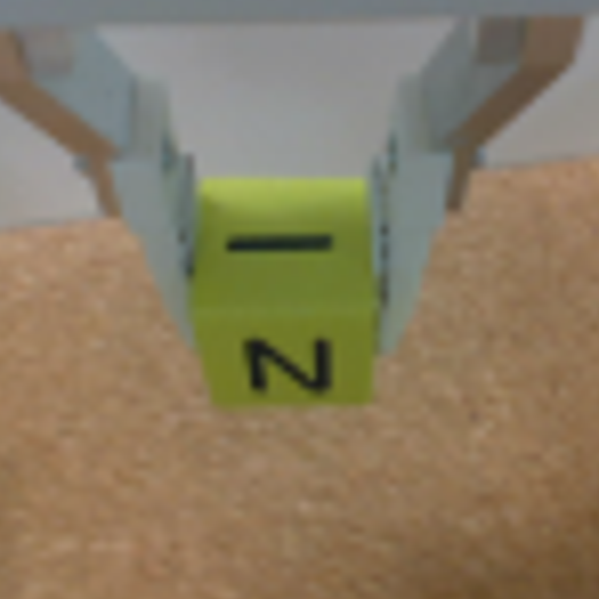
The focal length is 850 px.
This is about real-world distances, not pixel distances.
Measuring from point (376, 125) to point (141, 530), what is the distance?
23.8cm

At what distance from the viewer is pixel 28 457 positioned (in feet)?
1.148

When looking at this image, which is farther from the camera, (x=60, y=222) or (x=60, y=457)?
(x=60, y=222)

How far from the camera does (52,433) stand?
35.7cm

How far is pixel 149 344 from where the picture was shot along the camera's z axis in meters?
0.385

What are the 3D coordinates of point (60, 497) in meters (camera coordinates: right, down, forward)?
(-0.093, 0.077, 0.335)

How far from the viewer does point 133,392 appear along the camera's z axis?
1.204 ft

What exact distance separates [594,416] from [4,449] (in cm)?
23.9

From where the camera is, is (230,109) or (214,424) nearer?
(214,424)

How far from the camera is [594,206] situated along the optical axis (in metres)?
0.422

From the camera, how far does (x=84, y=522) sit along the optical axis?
1.073 ft

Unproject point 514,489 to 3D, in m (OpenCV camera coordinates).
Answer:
(0.080, 0.071, 0.318)

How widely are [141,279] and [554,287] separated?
7.65 inches

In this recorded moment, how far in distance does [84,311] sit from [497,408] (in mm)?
194

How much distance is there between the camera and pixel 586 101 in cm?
42.9

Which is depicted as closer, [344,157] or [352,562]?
[352,562]

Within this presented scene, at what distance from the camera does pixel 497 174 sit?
0.445 metres

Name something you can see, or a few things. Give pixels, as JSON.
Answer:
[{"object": "yellow block", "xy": [287, 254]}]
